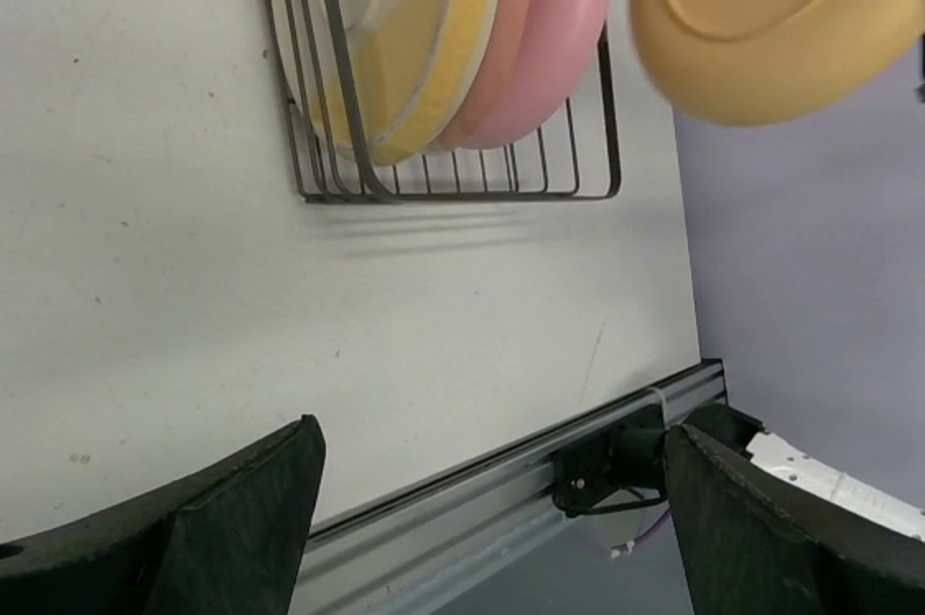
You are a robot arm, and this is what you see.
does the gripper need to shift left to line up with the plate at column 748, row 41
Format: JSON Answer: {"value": false}
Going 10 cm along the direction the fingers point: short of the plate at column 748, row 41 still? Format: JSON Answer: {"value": true}
